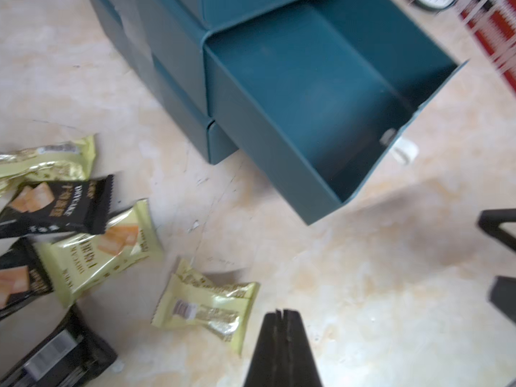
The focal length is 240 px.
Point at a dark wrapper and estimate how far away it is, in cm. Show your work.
Pixel: (50, 207)
Edge pixels: (41, 182), (44, 233)
Apparent span = sqrt((44 - 41)^2 + (233 - 182)^2) = 51 px
Actual span ≈ 4.1 cm
Depth = focal length * actual span / apparent span = 240 * 4.1 / 51 = 19.3 cm
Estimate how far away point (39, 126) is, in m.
0.241
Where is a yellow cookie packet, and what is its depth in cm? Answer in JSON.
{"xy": [81, 259], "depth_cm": 19.7}
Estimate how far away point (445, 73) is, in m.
0.224
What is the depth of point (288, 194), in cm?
17.7
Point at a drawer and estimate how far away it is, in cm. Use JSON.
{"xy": [330, 71], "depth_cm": 25.2}
